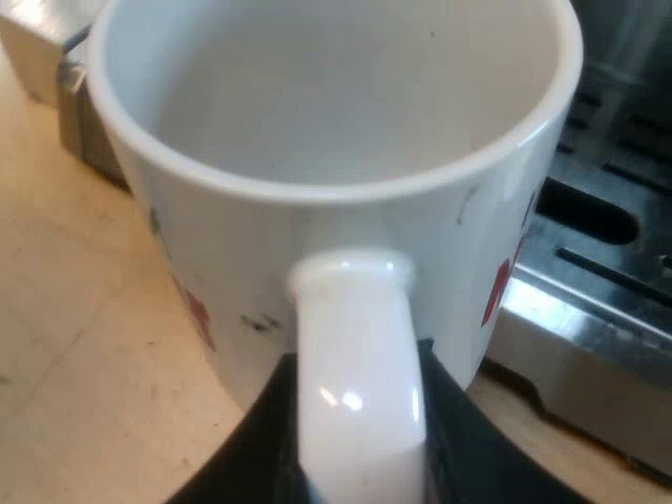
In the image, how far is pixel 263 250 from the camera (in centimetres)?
9.8

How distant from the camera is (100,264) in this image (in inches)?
11.16

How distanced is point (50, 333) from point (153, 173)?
0.193 metres

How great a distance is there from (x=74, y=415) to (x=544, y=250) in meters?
0.184

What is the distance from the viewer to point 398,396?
0.085 meters

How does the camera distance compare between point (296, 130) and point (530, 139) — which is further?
point (296, 130)

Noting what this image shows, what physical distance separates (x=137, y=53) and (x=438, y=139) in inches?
2.89

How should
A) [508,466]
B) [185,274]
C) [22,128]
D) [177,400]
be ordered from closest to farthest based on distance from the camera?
[508,466] → [185,274] → [177,400] → [22,128]

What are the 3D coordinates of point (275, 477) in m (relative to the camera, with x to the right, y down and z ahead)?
(-0.008, 0.024, 0.071)

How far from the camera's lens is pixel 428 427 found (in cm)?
8.3

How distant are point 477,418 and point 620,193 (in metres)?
0.186

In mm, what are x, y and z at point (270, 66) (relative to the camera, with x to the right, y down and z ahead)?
(-18, -48, 157)

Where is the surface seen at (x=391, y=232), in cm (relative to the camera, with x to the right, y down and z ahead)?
(0.7, -0.5, 9.6)

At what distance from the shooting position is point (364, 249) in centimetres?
9.7

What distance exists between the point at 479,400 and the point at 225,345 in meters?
0.148

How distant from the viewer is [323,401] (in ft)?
0.275

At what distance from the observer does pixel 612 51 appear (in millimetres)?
272

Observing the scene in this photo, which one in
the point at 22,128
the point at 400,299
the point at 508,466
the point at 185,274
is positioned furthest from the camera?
the point at 22,128

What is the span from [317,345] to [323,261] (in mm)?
14

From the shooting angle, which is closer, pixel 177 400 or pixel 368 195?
pixel 368 195

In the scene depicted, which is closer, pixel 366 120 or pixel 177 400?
pixel 366 120

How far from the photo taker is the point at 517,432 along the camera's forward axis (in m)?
0.247

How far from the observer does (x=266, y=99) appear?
0.529 ft
